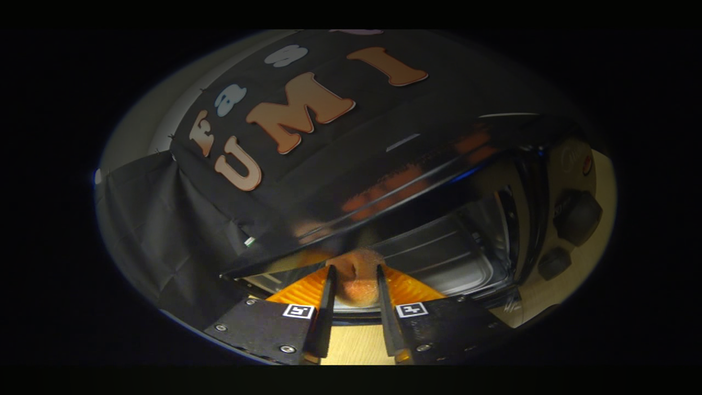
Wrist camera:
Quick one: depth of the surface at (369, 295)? 11.8 cm
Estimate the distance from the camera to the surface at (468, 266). 13.8 cm
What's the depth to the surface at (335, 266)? 13.8 cm
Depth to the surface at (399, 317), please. 6.3 cm
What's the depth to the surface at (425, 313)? 6.3 cm
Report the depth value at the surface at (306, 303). 8.6 cm
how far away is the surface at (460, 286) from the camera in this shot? 12.8 cm
